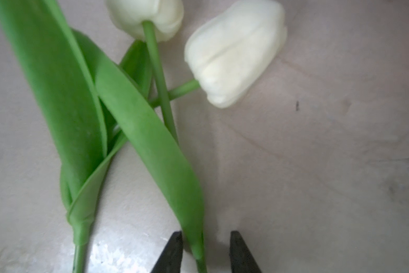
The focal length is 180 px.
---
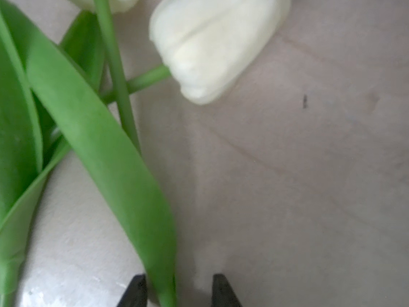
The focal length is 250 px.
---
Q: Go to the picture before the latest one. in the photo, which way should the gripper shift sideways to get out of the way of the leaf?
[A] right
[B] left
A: A
